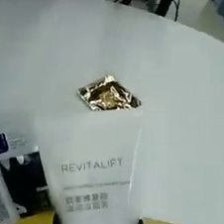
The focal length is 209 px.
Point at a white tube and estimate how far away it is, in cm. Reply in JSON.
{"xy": [89, 176], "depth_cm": 10.6}
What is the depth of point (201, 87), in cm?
32.9
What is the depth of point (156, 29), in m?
0.398
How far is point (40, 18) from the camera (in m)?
0.336
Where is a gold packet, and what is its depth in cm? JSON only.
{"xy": [108, 93], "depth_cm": 27.1}
